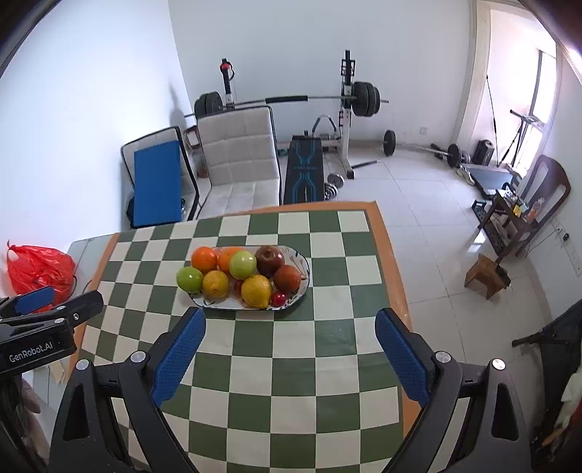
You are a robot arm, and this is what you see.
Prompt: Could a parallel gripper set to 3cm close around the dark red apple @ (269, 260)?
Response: no

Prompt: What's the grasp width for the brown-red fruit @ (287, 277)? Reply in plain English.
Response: A grasp on the brown-red fruit @ (287, 277) requires a jaw opening of about 5.3cm.

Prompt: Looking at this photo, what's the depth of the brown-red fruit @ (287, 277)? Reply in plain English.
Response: The brown-red fruit @ (287, 277) sits 43.6cm from the camera.

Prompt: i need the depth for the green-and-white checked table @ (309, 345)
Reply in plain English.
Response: Relative to the camera, the green-and-white checked table @ (309, 345) sits at a depth of 40.6cm.

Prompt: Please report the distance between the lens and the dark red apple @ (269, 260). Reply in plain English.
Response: The camera is separated from the dark red apple @ (269, 260) by 45.8cm.

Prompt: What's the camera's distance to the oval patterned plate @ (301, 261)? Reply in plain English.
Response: The camera is separated from the oval patterned plate @ (301, 261) by 49.5cm.

